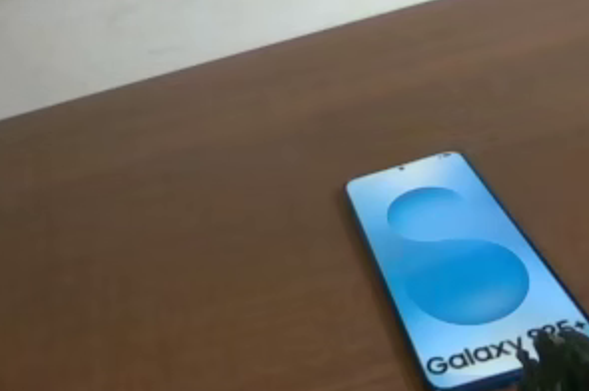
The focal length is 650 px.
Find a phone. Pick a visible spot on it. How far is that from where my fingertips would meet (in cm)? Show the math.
Where the fingertips would meet: pixel (238, 360), depth: about 9.5 cm
Phone: pixel (476, 290), depth: about 30.4 cm
Forward = object depth - fingertip depth = 30.4 - 9.5 = 20.9 cm
Right of the fingertips: about 11.0 cm
Down from the fingertips: about 4.1 cm
Distance = sqrt(forward^2 + right^2 + down^2) = sqrt(20.9^2 + 11.0^2 + 4.1^2) = 24.0 cm
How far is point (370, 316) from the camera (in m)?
0.316
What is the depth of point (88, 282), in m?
0.394
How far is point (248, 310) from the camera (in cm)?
34.1
